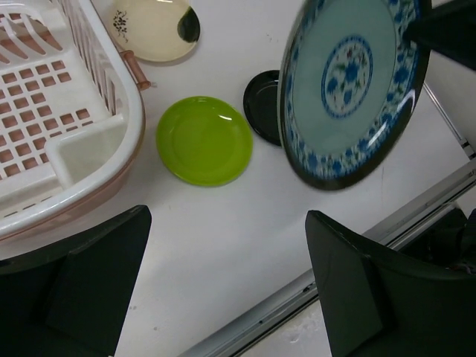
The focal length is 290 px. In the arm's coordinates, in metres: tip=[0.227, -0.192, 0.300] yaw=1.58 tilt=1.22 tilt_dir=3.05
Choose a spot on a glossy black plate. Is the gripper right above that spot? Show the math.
Glossy black plate: pixel (259, 108)
Spot straight below the gripper: (179, 255)
Gap right in the image: about 0.119 m
Gap up in the image: about 0.250 m
Image right, in the arm's axes = (cos(yaw), sin(yaw)) = (cos(1.58), sin(1.58)) = (-0.009, 1.000)
Image up, in the arm's axes = (-sin(yaw), cos(yaw)) = (-1.000, -0.009)
Move = gap right * image right + gap up * image up = 0.119 * (-0.009, 1.000) + 0.250 * (-1.000, -0.009) = (-0.251, 0.117) m
Target = tip + move = (0.227, -0.192) + (-0.251, 0.117) = (-0.024, -0.075) m
Distance to move = sqrt((-0.251)^2 + 0.117^2) = 0.277 m
Lined up (within 0.02 m)? 0.277 >= 0.02, so no
